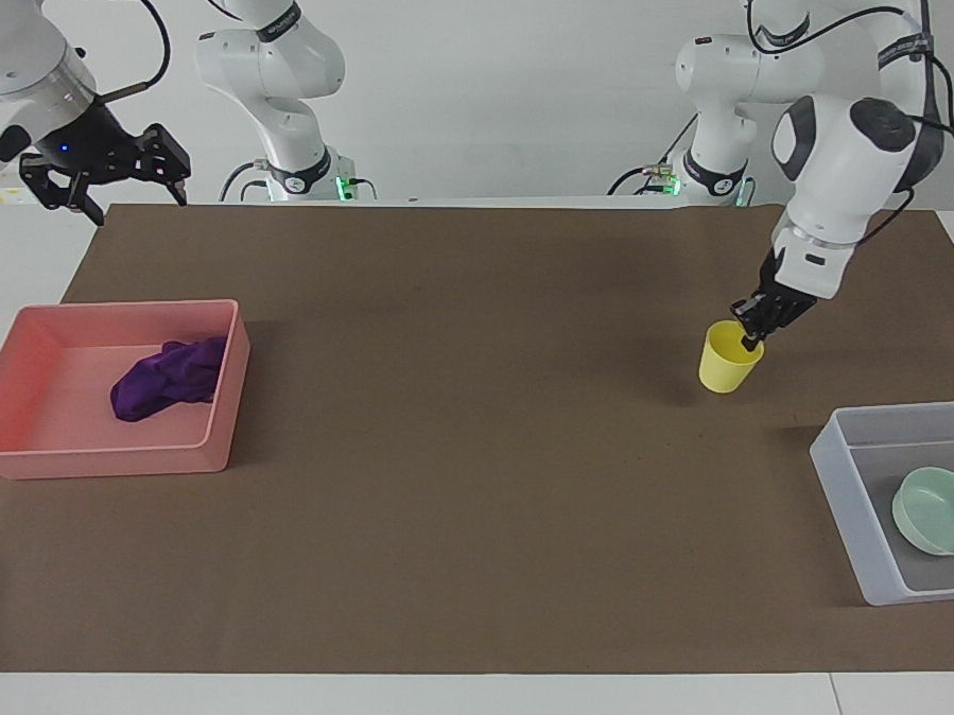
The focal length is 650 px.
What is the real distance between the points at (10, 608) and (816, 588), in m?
1.020
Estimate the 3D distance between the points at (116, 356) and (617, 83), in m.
1.358
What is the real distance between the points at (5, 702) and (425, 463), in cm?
55.3
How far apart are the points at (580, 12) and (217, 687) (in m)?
1.520
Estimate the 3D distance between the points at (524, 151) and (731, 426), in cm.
118.6
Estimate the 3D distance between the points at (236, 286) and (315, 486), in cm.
40.8
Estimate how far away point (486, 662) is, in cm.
78.6
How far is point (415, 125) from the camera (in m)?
1.819
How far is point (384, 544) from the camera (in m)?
0.869
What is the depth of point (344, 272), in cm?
114.5
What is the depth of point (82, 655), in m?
0.786
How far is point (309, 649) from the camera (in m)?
0.791
